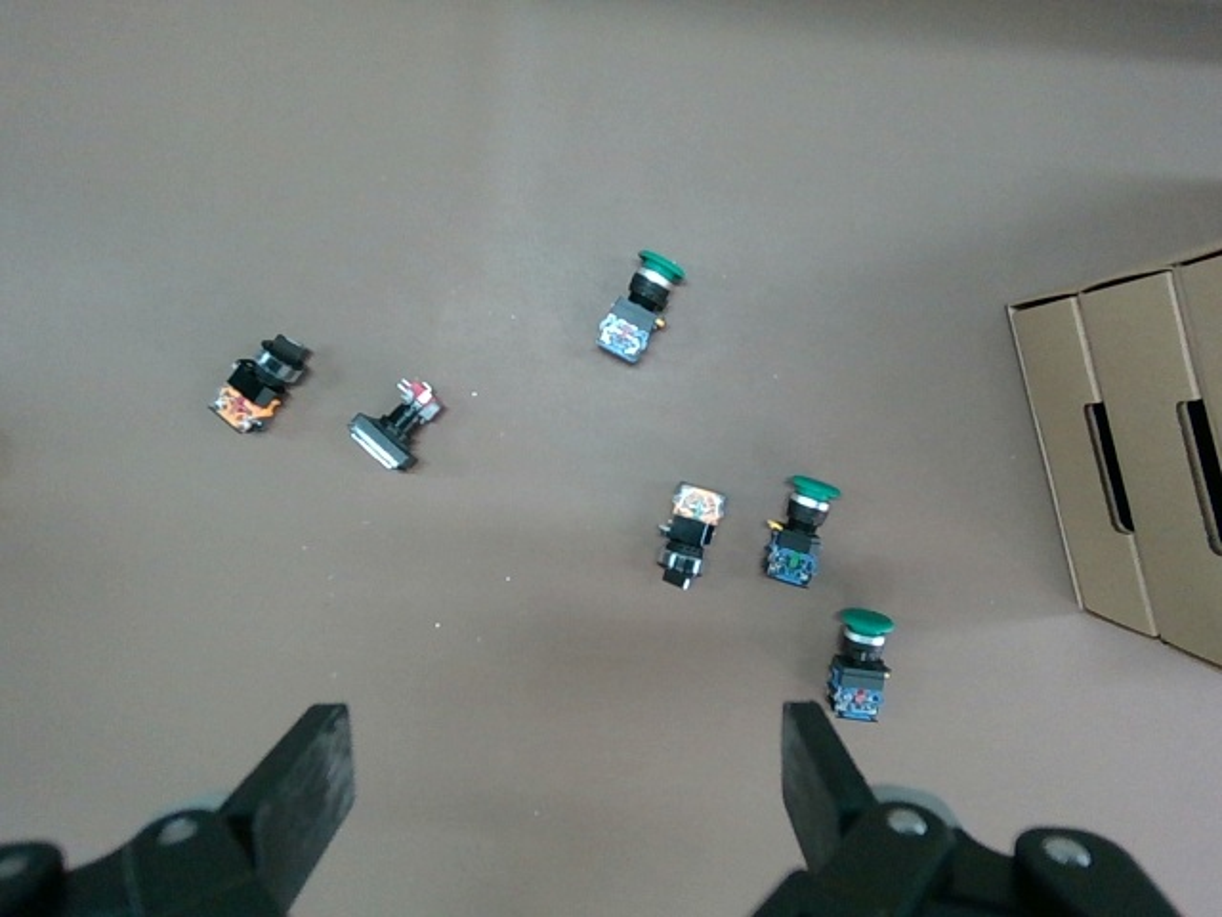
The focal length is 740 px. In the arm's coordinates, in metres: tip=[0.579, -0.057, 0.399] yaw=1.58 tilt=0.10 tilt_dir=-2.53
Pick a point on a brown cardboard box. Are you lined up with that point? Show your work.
Brown cardboard box: pixel (1117, 354)
Spot straight below the gripper: (627, 521)
Error right in the image ≈ 0.301 m
Error up in the image ≈ 0.110 m
Image right, in the arm's axes = (cos(yaw), sin(yaw)) = (cos(1.58), sin(1.58)) = (-0.009, 1.000)
Image up, in the arm's axes = (-sin(yaw), cos(yaw)) = (-1.000, -0.009)
Move = error right × image right + error up × image up = 0.301 × (-0.009, 1.000) + 0.110 × (-1.000, -0.009) = (-0.113, 0.300) m
Goal = tip + move = (0.579, -0.057) + (-0.113, 0.300) = (0.466, 0.243) m
Distance to move = √((-0.113)² + 0.300²) = 0.321 m
Lined up (within 0.02 m)? 0.321 ≥ 0.02, so no
